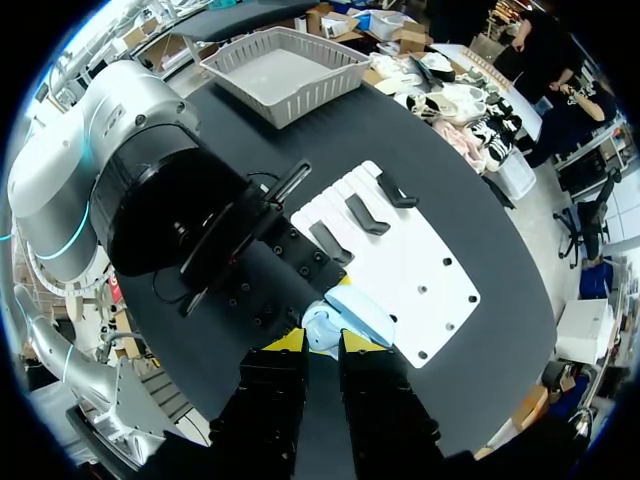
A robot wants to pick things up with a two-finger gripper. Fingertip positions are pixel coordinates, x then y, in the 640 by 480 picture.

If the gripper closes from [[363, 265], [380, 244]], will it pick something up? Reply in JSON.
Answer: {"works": false, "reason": "finger_hits_object"}

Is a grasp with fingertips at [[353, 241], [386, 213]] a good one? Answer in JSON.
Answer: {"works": true}

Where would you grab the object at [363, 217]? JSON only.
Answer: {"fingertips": [[351, 229], [373, 210]]}

